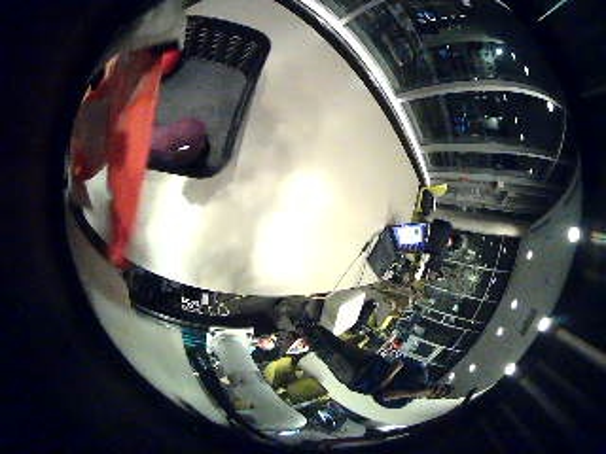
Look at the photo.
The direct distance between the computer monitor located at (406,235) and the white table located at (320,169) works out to 72.5 centimetres.
